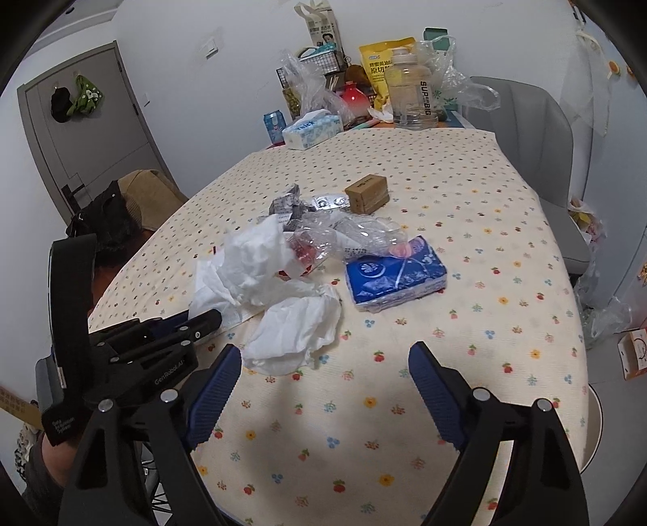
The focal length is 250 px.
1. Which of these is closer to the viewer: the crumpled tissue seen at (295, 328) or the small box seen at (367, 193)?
the crumpled tissue
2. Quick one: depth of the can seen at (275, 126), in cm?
68.0 cm
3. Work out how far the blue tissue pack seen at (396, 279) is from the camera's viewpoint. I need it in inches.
6.9 in
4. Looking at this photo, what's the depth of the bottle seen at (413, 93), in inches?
17.3 in
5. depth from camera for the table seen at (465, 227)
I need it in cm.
22.1 cm
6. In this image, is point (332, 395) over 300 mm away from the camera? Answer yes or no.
no
